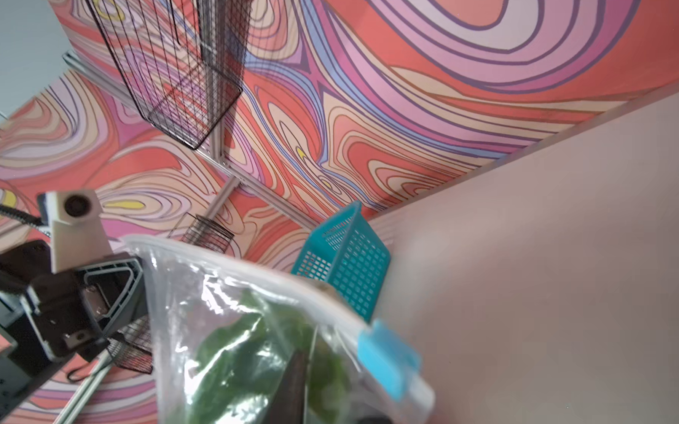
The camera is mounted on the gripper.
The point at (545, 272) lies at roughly 0.230m from the camera.
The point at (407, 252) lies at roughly 0.425m from the camera.
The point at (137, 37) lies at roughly 0.577m from the camera.
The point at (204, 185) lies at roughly 0.829m from the camera.
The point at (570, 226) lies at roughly 0.236m from the camera.
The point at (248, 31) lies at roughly 0.434m from the camera.
